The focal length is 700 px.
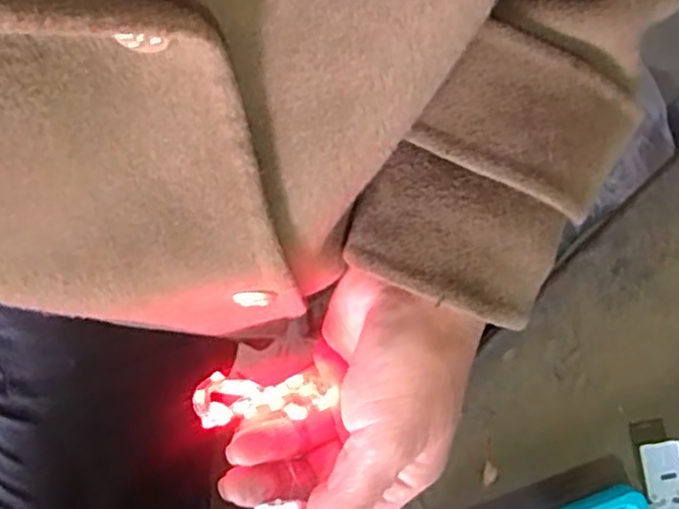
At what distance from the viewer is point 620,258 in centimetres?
35.5

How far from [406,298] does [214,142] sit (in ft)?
0.307

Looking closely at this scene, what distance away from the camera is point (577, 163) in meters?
0.255

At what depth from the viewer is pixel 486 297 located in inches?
9.90

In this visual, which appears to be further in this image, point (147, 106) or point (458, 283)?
point (458, 283)

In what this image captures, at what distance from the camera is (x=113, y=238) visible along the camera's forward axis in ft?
0.719

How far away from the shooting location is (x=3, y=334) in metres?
0.409

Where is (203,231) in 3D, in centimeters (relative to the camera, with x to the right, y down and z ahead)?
(-4.3, -0.7, 22.1)

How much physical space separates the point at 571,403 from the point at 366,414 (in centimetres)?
14.3

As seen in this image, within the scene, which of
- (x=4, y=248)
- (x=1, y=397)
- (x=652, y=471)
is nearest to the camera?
(x=4, y=248)

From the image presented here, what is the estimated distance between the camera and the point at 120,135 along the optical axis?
7.86 inches

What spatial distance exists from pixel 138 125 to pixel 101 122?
11 mm

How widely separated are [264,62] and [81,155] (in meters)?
0.058

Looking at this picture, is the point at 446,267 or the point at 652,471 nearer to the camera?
the point at 446,267

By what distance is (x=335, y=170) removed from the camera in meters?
0.214

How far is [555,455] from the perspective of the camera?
0.341 metres

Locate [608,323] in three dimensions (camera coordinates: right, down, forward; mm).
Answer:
(136, 35, 350)

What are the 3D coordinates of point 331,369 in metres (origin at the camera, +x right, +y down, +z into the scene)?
(-0.004, 0.051, 0.311)

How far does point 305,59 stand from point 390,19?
28 mm

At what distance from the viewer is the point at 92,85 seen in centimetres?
18.3

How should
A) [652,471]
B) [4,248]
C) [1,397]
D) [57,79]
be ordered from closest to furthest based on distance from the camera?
[57,79]
[4,248]
[652,471]
[1,397]

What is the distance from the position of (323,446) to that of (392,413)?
65mm

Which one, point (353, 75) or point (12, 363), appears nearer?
point (353, 75)
